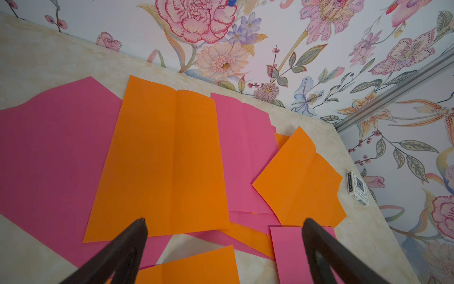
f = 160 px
Compute the lateral displacement of the orange sheet located at [161, 182] from the center of the fingertips.
(a) right: 10.9 centimetres (b) left: 10.9 centimetres
Answer: b
How far are the fingers' ends from the back pink sheet located at [57, 130]?
(a) 17.0 centimetres (b) 30.3 centimetres
Answer: b
remaining TCP advance to the orange sheet located at [161, 182]?
(a) 15.0 centimetres (b) 8.1 centimetres
Answer: a
